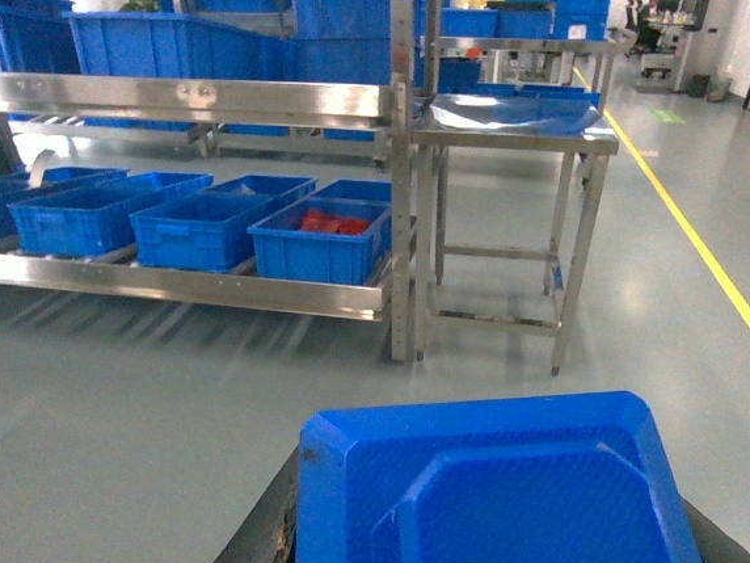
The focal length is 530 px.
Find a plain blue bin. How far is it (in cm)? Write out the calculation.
Pixel: (526, 512)
Opposite edges: (298, 511), (683, 511)
Span in the image = 683 − 298 = 385 px
Physical span ≈ 4.9 cm
Depth = focal length × physical span / span in the image = 530 × 4.9 / 385 = 6.7 cm
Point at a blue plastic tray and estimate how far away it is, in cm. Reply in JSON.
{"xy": [118, 45], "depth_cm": 134.6}
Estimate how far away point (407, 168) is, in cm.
144.3
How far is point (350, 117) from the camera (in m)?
1.275
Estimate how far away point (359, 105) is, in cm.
125.8
